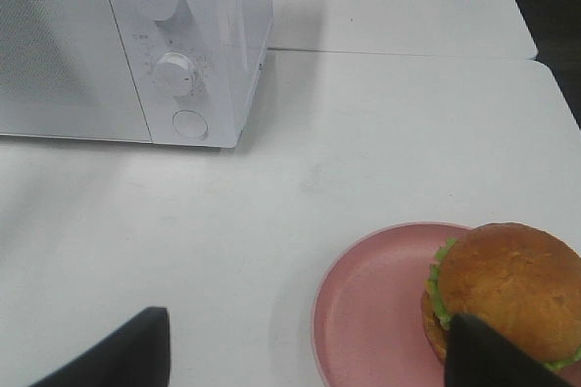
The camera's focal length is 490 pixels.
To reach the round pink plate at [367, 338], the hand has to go right.
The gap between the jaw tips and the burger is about 201 mm.
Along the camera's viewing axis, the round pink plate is 380 mm out.
